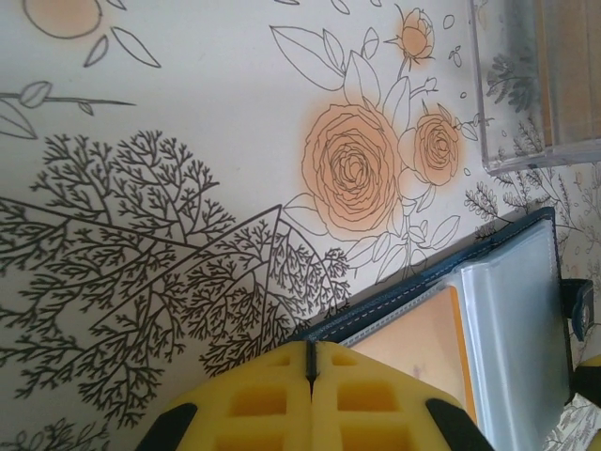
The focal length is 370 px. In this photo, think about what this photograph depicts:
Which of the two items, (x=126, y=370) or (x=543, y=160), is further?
(x=543, y=160)

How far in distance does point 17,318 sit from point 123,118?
0.138 feet

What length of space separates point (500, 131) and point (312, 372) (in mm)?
140

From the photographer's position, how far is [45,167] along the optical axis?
0.067m

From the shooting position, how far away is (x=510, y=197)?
164 millimetres

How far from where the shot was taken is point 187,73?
81 millimetres

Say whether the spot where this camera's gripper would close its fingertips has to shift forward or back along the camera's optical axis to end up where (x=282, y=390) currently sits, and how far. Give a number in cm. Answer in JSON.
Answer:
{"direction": "back", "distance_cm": 2.4}

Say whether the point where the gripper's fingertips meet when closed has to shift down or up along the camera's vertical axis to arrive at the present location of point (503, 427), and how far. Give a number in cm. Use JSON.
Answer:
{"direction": "down", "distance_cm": 4.8}

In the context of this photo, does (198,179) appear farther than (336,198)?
No

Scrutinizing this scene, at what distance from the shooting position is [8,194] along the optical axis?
0.064 metres

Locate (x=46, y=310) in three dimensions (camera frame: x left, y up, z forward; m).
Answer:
(0.048, -0.016, 0.067)

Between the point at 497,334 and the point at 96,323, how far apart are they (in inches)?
5.40

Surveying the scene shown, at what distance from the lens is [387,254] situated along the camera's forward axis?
11.9 centimetres

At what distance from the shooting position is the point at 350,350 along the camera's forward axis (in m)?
0.083

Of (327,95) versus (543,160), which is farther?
(543,160)

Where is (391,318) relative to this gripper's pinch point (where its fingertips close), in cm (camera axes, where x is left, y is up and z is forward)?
(-2.5, 0.6, 1.8)

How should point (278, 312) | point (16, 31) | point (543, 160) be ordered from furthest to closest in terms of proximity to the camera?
point (543, 160) > point (278, 312) > point (16, 31)

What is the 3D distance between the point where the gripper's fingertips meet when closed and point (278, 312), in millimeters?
15

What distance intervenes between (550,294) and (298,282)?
14.3 centimetres

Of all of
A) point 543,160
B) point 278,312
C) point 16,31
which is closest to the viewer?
point 16,31

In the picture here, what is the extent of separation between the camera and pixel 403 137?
123 mm

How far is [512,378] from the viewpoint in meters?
0.147

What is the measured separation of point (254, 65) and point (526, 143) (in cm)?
14.4

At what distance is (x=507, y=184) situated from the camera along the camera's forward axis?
0.534 ft

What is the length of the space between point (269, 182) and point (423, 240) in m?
0.064

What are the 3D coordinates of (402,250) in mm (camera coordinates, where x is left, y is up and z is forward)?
(-33, -8, 123)

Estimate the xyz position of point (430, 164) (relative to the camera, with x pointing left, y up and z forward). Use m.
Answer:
(-0.046, 0.022, 0.131)
